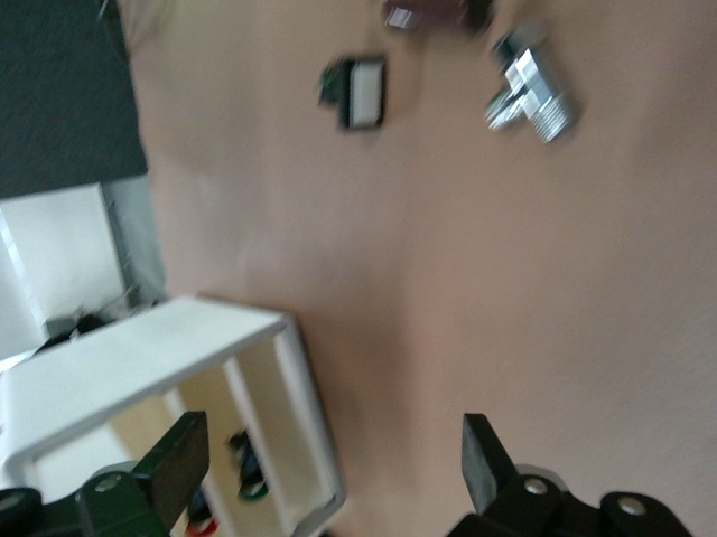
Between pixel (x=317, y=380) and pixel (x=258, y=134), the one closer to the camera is pixel (x=258, y=134).
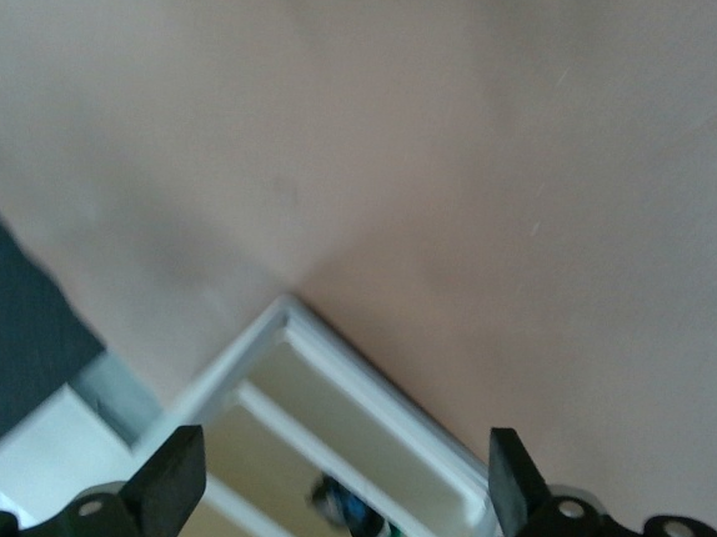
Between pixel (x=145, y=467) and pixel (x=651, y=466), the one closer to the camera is pixel (x=145, y=467).
